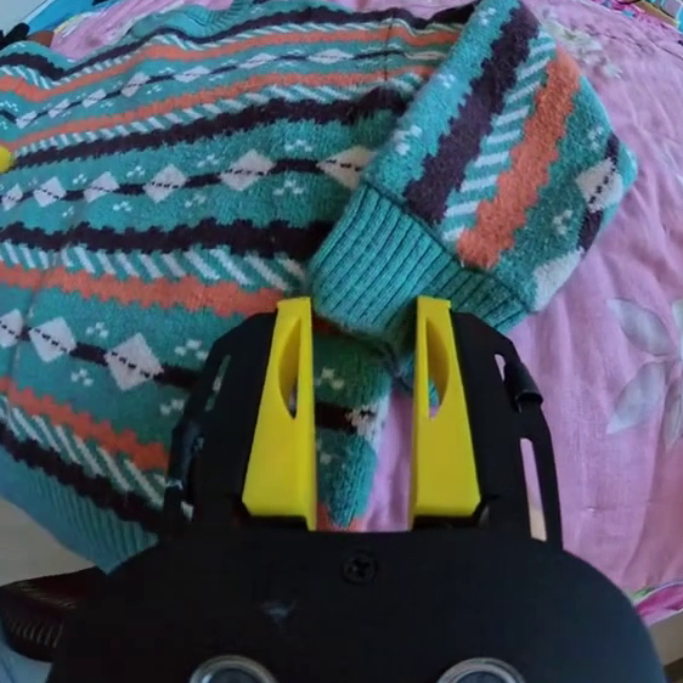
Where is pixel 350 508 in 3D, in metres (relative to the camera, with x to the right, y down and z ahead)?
(0.003, 0.061, 0.119)

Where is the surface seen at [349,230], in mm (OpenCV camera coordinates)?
(3, -44, 131)

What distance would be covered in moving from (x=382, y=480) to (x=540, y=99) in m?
0.213

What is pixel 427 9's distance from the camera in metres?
0.222

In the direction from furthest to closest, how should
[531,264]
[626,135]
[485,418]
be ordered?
1. [626,135]
2. [531,264]
3. [485,418]

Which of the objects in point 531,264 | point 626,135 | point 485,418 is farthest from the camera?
point 626,135

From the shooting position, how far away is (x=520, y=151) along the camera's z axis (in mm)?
140

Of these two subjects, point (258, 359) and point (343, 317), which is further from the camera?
point (343, 317)

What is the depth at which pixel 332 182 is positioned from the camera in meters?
0.150

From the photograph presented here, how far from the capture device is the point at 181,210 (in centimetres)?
17.3

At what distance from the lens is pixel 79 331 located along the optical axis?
0.507 ft

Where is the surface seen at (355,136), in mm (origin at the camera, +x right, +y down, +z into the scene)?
(7, -104, 155)

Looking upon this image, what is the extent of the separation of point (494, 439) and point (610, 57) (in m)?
0.411

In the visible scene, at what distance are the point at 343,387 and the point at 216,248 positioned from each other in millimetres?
91

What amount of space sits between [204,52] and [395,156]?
25.8 cm

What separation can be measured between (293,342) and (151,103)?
10.03 inches

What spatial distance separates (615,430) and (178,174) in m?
0.275

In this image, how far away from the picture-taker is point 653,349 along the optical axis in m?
0.133

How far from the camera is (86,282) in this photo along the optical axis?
16.6 centimetres

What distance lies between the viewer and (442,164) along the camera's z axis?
0.132 m

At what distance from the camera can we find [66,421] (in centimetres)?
14.3

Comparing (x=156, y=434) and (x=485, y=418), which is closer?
(x=485, y=418)
